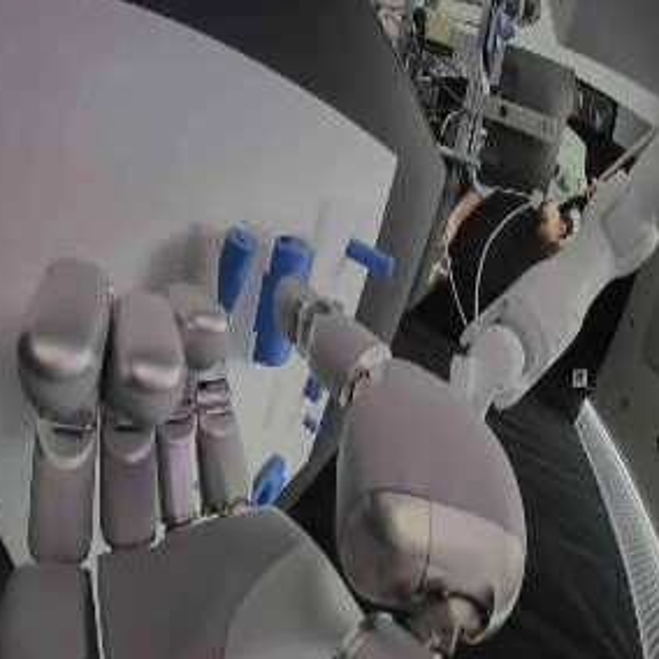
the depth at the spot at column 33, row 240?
about 69 millimeters
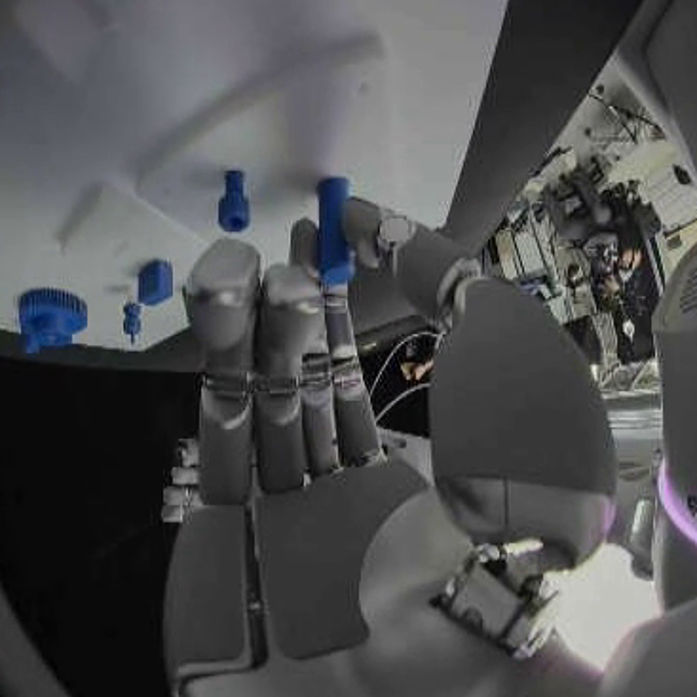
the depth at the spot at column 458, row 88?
about 81 millimeters
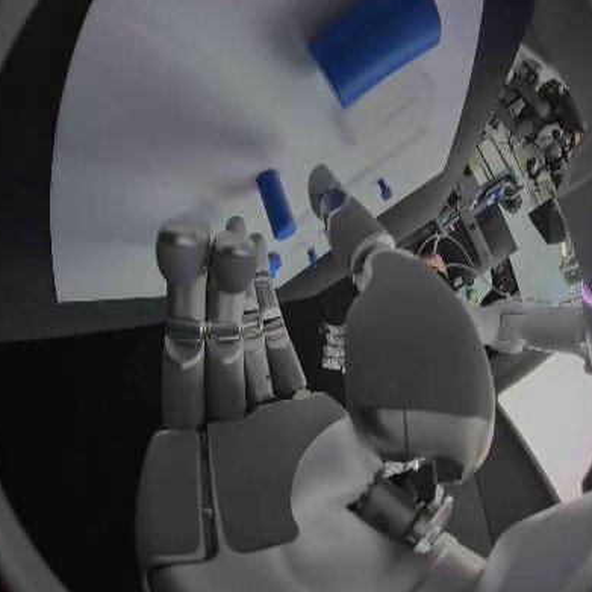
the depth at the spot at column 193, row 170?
about 103 millimeters
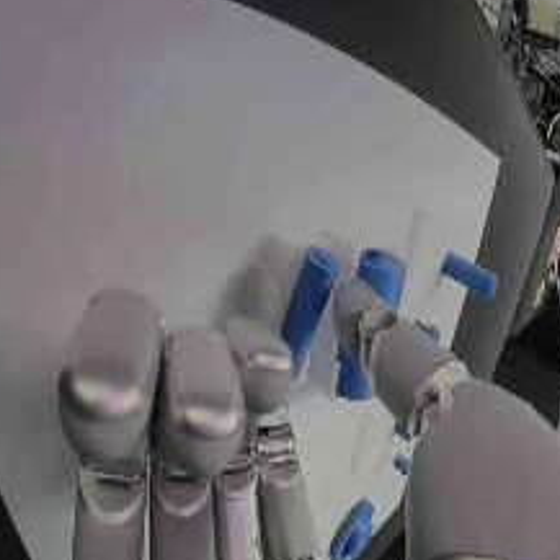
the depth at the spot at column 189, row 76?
about 109 millimeters
